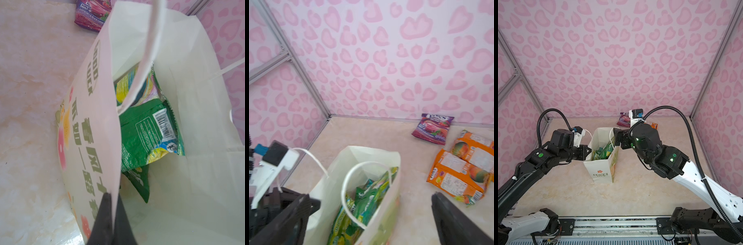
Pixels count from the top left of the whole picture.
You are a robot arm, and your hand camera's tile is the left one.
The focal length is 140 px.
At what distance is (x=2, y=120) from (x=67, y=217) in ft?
0.759

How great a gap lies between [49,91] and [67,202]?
0.241 metres

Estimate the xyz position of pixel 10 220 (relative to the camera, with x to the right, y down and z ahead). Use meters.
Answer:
(-0.206, 0.168, 0.235)

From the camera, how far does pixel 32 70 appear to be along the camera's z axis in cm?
31.3

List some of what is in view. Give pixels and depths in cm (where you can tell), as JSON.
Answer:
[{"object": "handle", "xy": [151, 45]}, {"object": "purple packet", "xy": [88, 18], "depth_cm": 38.7}]

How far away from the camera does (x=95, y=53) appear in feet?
0.310

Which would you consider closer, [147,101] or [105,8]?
[147,101]

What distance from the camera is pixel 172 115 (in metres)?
0.184

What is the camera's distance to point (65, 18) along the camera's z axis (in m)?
0.390

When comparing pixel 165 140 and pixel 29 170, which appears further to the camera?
pixel 29 170

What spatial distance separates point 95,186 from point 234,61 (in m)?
0.791

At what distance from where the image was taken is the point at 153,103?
0.591 feet

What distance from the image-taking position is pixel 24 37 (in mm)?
324

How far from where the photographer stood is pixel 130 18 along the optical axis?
0.352 ft

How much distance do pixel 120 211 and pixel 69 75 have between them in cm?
35.1

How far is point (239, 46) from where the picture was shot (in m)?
0.610

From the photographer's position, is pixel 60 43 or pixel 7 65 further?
pixel 60 43

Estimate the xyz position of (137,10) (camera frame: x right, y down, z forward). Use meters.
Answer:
(0.011, -0.080, 0.106)
